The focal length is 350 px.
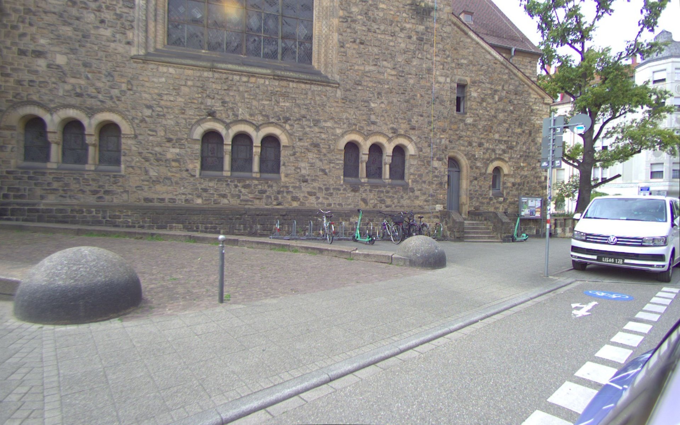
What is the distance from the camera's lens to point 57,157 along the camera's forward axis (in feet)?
37.1

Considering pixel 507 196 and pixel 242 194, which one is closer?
pixel 242 194

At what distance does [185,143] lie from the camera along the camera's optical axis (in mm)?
12177

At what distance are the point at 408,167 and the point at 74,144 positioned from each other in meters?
12.1

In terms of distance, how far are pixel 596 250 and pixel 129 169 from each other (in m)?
13.5

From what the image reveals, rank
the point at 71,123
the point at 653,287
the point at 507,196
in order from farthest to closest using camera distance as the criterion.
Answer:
the point at 507,196 → the point at 71,123 → the point at 653,287

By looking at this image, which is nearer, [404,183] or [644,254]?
[644,254]

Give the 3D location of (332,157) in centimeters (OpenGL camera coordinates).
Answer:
(-12, 189, -1363)

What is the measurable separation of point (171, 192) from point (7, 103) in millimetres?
5285

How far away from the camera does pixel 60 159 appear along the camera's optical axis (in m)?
11.5

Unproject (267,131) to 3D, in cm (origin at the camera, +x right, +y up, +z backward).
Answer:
(-251, 272, -1297)

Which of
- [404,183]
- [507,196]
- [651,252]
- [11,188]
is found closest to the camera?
[651,252]

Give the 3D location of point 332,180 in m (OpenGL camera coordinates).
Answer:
(-0.13, 1.05, -13.64)

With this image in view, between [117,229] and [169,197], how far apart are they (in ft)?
8.18

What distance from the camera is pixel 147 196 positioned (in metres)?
11.9

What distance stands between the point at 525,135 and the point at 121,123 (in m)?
17.5

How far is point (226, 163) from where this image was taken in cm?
1264

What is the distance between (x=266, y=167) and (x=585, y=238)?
10169mm

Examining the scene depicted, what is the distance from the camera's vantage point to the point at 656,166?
40.4m

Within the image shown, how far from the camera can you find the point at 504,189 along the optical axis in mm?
17286

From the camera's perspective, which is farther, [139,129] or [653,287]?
[139,129]

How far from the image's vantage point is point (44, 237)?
879 centimetres

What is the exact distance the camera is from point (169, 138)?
12.0m
